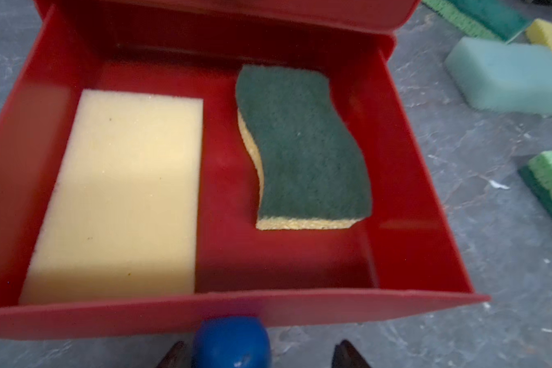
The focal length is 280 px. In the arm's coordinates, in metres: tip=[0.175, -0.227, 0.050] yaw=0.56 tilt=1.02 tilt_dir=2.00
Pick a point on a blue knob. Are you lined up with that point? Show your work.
Blue knob: at (231, 353)
Going straight down, the gripper lands at: (258, 351)
Error right in the picture: about -0.010 m
Error up in the picture: about -0.001 m
Picture right, in the arm's axes = (cos(yaw), sin(yaw)) = (cos(0.56), sin(0.56)) = (0.847, 0.531)
Picture up, in the arm's axes = (-sin(yaw), cos(yaw)) = (-0.531, 0.847)
Move = error right * picture right + error up * picture up = -0.010 * (0.847, 0.531) + (-0.001) * (-0.531, 0.847) = (-0.008, -0.006) m
Target = tip + move = (0.175, -0.227) + (-0.008, -0.006) = (0.167, -0.233) m
Length of the move = sqrt((-0.008)^2 + (-0.006)^2) = 0.010 m
Lined up (within 0.02 m)? 0.010 < 0.02, so yes
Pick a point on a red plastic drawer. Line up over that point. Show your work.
Red plastic drawer: at (383, 269)
Going straight down, the gripper lands at: (258, 351)
Error right in the picture: about 0.080 m
Error up in the picture: about 0.041 m
Picture right, in the arm's axes = (cos(yaw), sin(yaw)) = (cos(0.56), sin(0.56)) = (0.847, 0.531)
Picture up, in the arm's axes = (-sin(yaw), cos(yaw)) = (-0.531, 0.847)
Move = error right * picture right + error up * picture up = 0.080 * (0.847, 0.531) + 0.041 * (-0.531, 0.847) = (0.046, 0.077) m
Target = tip + move = (0.175, -0.227) + (0.046, 0.077) = (0.221, -0.150) m
Length of the move = sqrt(0.046^2 + 0.077^2) = 0.090 m
Lined up to begin with (within 0.02 m)? 0.090 >= 0.02, so no
